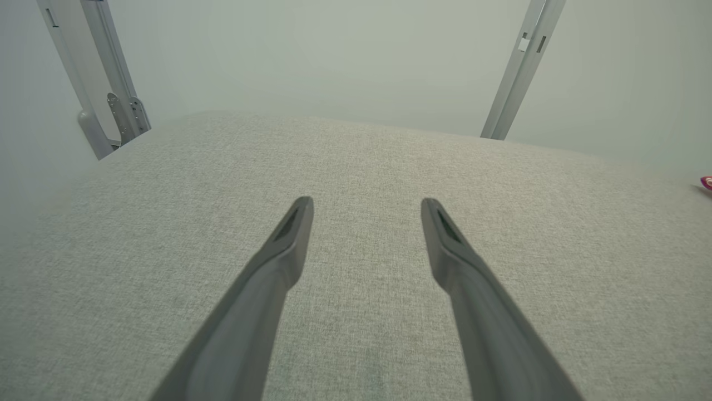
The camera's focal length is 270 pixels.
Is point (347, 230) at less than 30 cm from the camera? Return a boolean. true
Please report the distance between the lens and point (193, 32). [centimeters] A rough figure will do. 64 cm
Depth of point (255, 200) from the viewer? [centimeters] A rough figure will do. 25 cm
